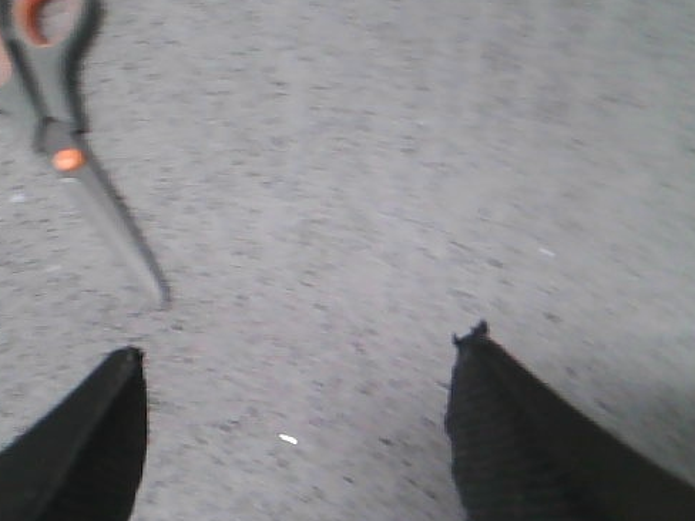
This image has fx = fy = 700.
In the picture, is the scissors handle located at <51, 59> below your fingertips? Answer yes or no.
no
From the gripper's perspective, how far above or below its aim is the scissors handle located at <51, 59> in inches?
up: 0.8 in
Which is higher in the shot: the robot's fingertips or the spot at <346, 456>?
the robot's fingertips
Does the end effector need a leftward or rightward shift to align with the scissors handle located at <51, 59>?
left
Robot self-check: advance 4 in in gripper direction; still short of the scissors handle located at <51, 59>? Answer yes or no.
yes
